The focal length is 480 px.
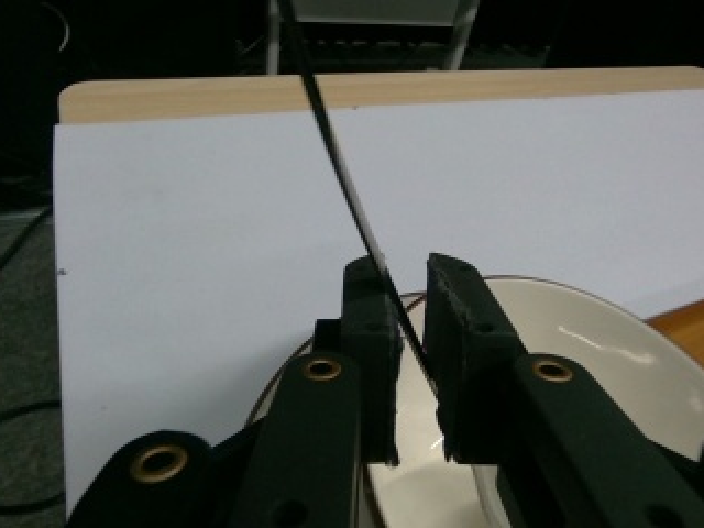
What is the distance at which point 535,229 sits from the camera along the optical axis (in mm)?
305

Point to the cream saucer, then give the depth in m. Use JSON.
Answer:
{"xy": [612, 355], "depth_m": 0.156}

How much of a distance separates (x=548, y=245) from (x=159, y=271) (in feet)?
0.743

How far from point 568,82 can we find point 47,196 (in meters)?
1.100

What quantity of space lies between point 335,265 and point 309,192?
0.197 ft

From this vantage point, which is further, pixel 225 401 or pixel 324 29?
pixel 324 29

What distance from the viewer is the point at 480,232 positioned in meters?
0.295

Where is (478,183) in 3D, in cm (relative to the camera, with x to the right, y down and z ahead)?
(8.8, -5.6, 32.9)

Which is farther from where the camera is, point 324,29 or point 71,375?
point 324,29

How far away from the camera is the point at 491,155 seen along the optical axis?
1.172 ft

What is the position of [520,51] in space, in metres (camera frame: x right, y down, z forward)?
(0.824, -1.039, 2.303)

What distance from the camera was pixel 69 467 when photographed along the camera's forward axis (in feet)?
0.553

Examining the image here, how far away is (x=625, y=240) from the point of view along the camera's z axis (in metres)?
0.313

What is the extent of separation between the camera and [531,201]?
1.067 feet

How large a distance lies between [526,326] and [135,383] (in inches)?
6.00

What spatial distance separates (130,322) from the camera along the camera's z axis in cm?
21.2

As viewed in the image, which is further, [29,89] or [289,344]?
[29,89]

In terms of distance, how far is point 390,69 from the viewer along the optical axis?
1.937 metres
